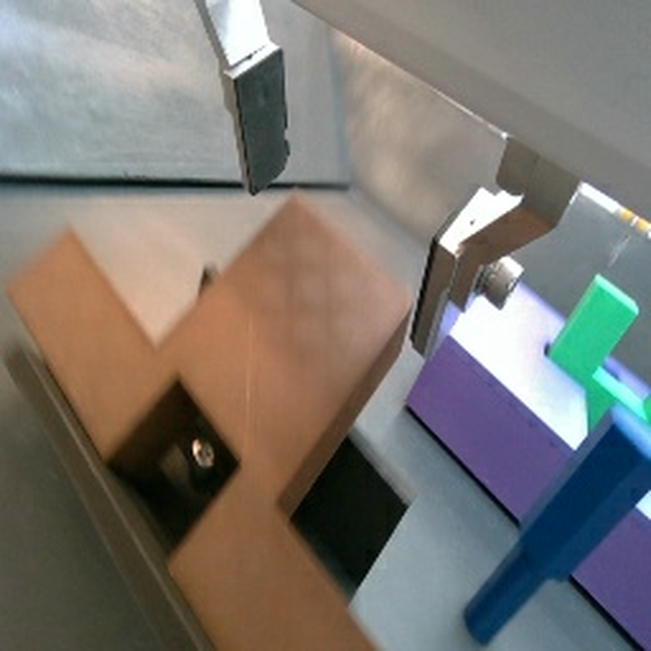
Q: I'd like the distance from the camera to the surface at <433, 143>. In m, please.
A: 0.535 metres.
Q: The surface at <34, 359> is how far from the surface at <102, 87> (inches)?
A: 8.8 inches.
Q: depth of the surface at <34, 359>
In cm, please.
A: 13.1 centimetres.
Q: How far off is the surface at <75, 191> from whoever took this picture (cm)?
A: 27.1 centimetres.
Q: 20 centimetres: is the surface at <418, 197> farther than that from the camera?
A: Yes.
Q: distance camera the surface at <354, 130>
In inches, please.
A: 23.1 inches.
